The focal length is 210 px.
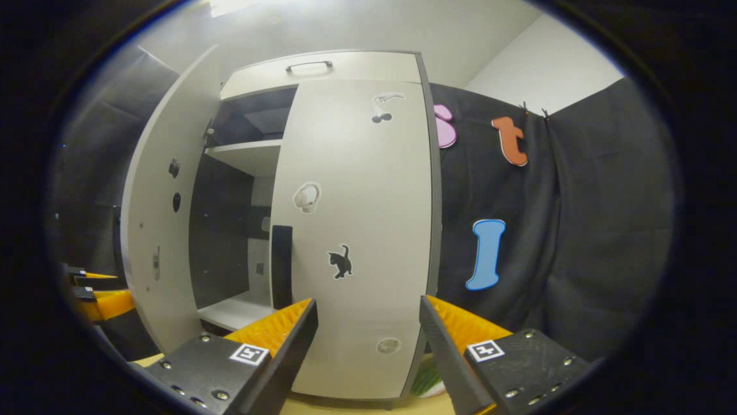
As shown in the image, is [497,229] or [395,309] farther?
[497,229]

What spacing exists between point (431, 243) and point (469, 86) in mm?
2183

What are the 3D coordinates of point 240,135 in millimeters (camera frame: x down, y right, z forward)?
(-239, -367, 482)

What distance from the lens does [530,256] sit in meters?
0.66

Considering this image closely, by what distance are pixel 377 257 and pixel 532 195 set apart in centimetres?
78.8

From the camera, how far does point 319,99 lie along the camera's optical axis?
1.164ft

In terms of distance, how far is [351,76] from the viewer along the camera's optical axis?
363mm

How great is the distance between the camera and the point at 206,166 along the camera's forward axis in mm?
369

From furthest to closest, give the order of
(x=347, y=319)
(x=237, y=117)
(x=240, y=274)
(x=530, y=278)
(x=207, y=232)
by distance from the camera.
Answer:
1. (x=530, y=278)
2. (x=240, y=274)
3. (x=237, y=117)
4. (x=207, y=232)
5. (x=347, y=319)

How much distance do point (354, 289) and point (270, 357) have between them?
26.5 cm

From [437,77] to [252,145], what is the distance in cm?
209.1

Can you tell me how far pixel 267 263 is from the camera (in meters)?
0.57

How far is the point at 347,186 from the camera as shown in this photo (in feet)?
1.09

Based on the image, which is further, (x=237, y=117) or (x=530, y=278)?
(x=530, y=278)

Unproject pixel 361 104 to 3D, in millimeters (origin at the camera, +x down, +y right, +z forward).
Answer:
(-223, -13, 350)

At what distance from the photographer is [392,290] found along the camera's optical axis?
1.031 feet

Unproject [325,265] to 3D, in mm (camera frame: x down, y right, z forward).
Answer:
(108, -70, 321)

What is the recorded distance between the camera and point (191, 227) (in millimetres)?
328

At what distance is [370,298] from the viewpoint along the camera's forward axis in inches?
12.34

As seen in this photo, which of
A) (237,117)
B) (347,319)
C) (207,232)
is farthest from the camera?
(237,117)

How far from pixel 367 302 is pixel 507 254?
0.68 metres

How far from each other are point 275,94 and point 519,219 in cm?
95.6

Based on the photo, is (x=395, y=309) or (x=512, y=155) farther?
(x=512, y=155)
